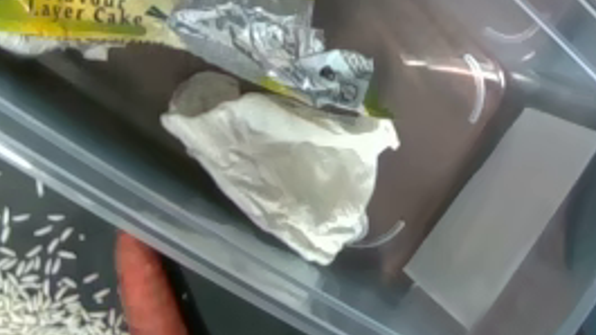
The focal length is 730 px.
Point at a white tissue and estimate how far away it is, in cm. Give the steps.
Position in the image: (286, 154)
Opposite edges: (163, 122), (368, 197)
Apparent size = sqrt((368 - 163)^2 + (197 - 122)^2) = 218 px
Actual size: about 8.0 cm
Depth = focal length * actual size / apparent size = 730 * 8.0 / 218 = 26.8 cm
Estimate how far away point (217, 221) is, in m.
0.265
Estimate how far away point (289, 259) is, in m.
0.273
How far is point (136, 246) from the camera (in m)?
0.277
